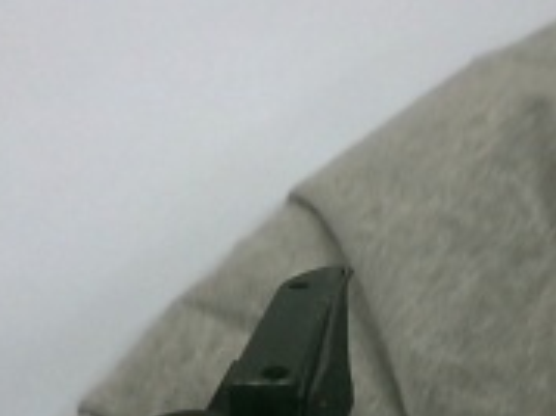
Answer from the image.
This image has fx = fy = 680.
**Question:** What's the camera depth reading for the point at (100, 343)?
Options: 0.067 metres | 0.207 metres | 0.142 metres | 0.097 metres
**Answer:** 0.207 metres

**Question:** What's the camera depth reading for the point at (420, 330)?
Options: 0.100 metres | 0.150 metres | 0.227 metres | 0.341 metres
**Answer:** 0.150 metres

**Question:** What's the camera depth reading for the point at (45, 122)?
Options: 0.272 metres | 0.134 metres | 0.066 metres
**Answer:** 0.272 metres

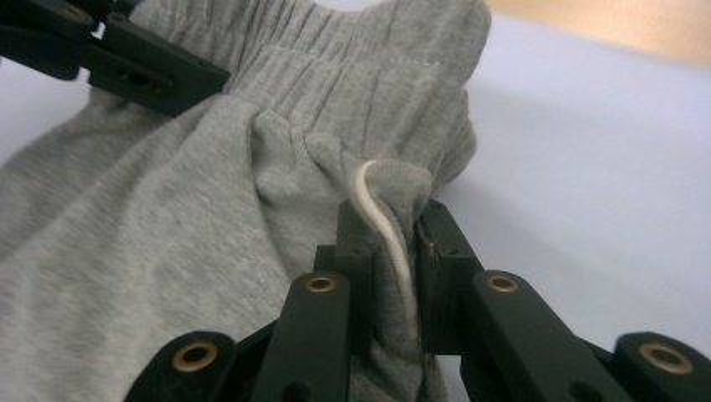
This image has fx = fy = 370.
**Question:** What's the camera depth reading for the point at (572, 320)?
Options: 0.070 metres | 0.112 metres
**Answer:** 0.112 metres

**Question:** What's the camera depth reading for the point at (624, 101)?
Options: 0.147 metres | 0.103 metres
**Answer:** 0.147 metres

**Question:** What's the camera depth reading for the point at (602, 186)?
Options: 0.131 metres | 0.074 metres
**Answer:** 0.131 metres

